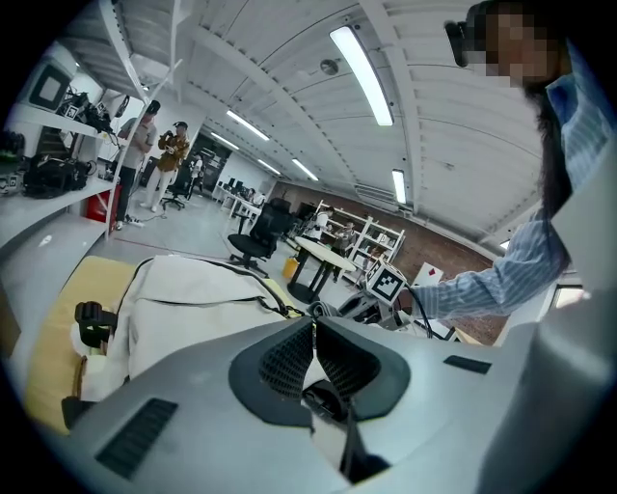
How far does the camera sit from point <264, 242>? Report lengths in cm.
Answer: It's roughly 202.3 cm from the lens.
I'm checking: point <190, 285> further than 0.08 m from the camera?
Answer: Yes
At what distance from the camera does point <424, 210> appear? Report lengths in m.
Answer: Estimated at 3.411 m.
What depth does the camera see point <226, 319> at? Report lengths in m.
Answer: Approximately 0.197 m.
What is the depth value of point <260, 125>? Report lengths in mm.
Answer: Around 3198 mm.
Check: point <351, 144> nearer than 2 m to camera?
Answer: No
